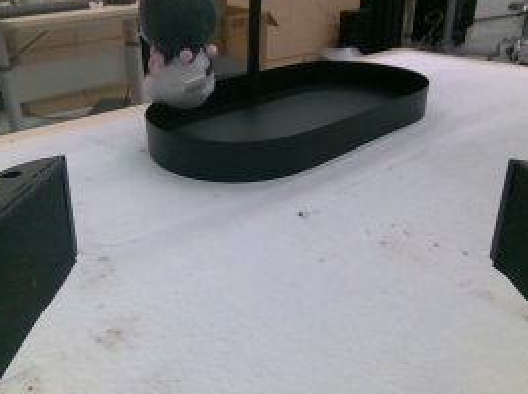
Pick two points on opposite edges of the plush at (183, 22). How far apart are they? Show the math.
Physical size: about 5.6 cm
Edges: (141, 20), (216, 25)
Size in pixels = sqrt((216 - 141)^2 + (25 - 20)^2) = 75 px
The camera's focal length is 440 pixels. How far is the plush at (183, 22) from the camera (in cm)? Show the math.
Depth = focal length * physical size / size in pixels = 440 * 5.6 / 75 = 32.9 cm
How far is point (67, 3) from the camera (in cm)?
151.3
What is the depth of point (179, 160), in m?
0.308
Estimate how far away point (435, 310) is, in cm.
18.9
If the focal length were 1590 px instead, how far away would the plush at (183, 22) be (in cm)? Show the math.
Depth = focal length * physical size / size in pixels = 1590 * 5.6 / 75 = 118.7 cm
